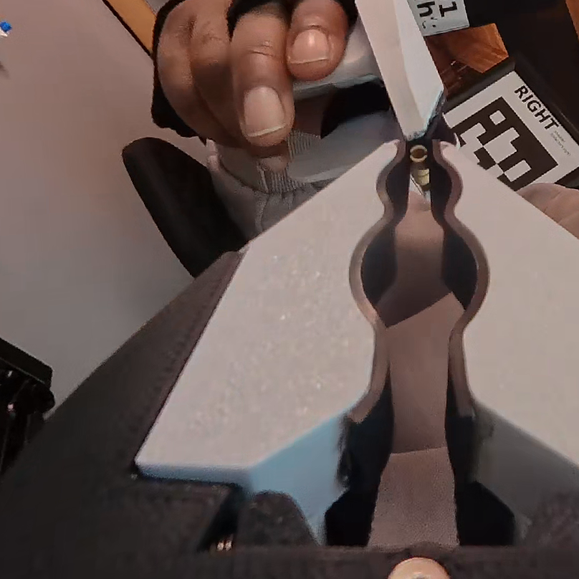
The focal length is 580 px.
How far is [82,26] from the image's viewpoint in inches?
18.79

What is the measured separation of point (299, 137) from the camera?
0.238 meters

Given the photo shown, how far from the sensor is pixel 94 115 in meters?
0.374

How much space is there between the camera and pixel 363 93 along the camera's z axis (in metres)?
0.218

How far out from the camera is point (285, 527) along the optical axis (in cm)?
6.4

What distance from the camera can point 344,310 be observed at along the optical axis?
0.086 metres

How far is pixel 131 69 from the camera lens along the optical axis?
0.531 m

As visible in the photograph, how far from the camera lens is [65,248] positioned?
25.1 cm

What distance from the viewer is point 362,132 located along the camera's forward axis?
7.98 inches
